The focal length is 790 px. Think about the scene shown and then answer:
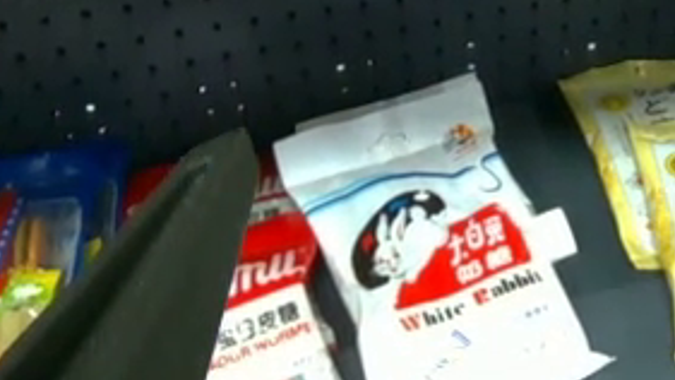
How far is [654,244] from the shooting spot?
480 millimetres

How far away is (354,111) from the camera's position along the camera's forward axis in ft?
1.78

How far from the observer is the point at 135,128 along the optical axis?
59.2 centimetres

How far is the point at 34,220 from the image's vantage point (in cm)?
54.4

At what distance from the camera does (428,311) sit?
44.7cm

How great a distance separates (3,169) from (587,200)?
1.280ft

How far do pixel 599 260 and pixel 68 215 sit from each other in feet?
1.12

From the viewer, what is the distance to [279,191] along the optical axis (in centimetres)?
53.6

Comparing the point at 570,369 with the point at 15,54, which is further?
the point at 15,54

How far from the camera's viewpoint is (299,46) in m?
0.56

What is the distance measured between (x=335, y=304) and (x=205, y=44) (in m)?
0.20

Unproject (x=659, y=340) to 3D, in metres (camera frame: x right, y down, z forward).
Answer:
(0.192, 0.091, 0.445)

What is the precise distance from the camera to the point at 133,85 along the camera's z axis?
1.867ft

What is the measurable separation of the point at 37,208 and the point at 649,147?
1.321 feet

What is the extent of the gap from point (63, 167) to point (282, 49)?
0.539 ft

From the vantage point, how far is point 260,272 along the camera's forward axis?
462 millimetres

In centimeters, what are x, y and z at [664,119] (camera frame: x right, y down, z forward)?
(23.5, -5.1, 53.7)

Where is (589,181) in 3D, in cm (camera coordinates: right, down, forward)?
(17.8, -0.5, 53.6)

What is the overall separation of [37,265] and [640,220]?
375 mm
